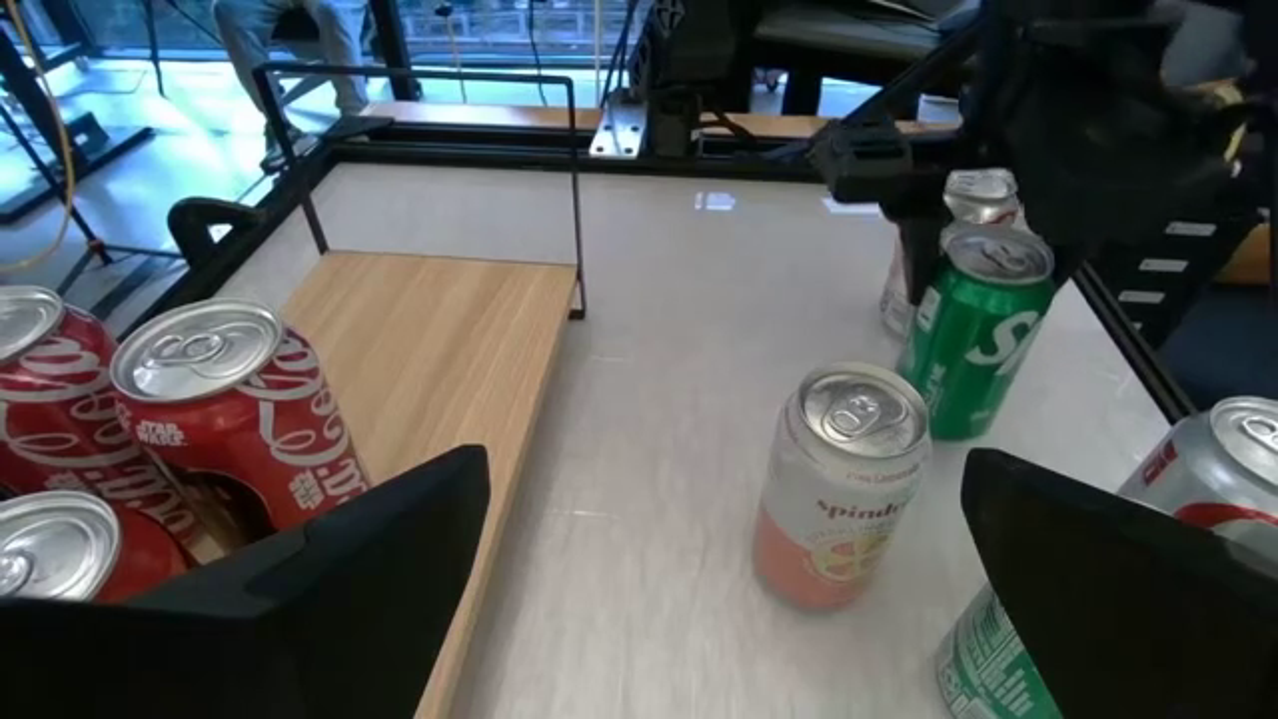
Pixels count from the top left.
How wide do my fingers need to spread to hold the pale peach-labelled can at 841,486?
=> 5.9cm
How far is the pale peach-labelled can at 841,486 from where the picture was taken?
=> 26.1cm
